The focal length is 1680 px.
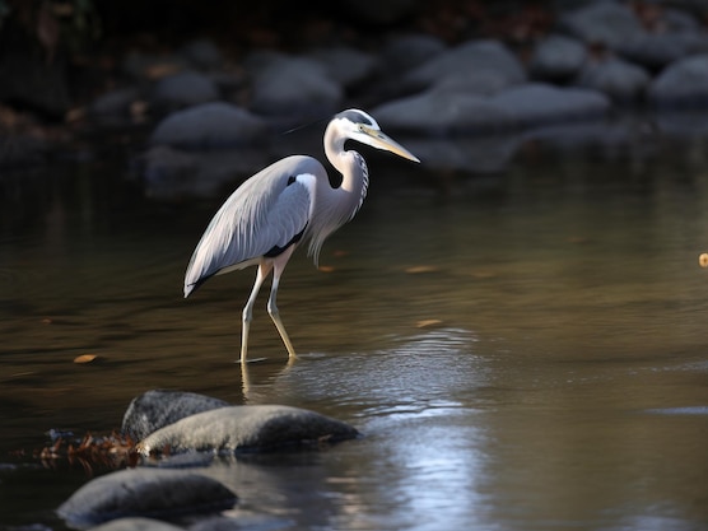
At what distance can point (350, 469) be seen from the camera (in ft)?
19.6

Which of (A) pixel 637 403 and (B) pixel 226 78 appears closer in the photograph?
(A) pixel 637 403

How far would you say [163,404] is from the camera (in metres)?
6.53

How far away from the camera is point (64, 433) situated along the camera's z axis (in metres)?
6.70

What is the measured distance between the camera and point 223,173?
16357 millimetres

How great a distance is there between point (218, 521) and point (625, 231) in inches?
253

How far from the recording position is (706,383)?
697cm

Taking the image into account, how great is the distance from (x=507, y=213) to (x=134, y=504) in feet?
24.1

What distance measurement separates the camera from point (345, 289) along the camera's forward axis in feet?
32.0

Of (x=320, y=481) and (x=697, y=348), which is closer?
(x=320, y=481)

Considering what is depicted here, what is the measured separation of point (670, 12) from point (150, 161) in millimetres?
11984

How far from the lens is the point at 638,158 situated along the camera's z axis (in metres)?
16.0

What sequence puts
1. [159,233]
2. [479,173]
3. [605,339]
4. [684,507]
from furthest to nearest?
[479,173] > [159,233] > [605,339] > [684,507]

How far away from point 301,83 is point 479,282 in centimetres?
1208

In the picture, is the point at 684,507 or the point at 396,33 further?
the point at 396,33

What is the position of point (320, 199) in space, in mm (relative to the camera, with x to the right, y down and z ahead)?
(-169, -333, 8455)

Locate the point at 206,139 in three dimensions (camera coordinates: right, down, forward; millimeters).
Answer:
(-1654, -1418, 18955)

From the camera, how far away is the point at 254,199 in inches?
327

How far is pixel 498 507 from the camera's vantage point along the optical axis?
216 inches

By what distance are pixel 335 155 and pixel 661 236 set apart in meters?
3.25

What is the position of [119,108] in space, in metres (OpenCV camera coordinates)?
(-3.05, -2.03, 21.87)

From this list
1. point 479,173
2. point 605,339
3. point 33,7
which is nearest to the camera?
point 605,339

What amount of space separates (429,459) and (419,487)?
35 cm
